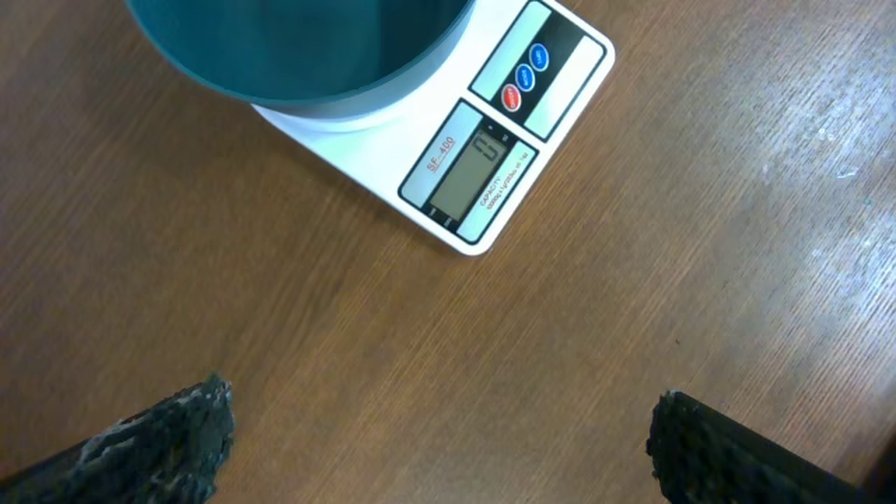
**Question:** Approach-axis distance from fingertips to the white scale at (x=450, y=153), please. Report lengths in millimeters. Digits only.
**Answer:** 192

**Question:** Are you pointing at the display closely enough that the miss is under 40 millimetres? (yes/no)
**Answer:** yes

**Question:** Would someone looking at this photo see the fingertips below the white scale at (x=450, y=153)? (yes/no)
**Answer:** yes

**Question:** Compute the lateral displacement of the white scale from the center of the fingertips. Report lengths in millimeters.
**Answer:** 1 right

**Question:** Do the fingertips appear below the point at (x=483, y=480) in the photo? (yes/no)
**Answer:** no

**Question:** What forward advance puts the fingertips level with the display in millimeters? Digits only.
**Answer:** 192

